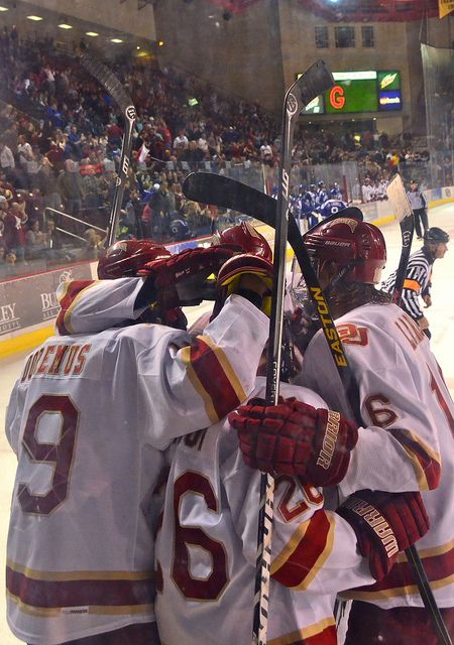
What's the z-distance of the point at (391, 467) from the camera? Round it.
2.3 m
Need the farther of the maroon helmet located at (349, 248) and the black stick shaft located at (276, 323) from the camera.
the maroon helmet
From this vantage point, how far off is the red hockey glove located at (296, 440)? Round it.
2.2 m
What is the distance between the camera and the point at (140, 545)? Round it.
2.4 m
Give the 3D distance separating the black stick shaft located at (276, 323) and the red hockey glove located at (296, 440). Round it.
0.3 m
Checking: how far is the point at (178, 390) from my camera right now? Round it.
2.3 m
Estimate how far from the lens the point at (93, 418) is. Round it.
2.4 m
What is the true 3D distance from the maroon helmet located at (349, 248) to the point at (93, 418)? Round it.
0.9 m
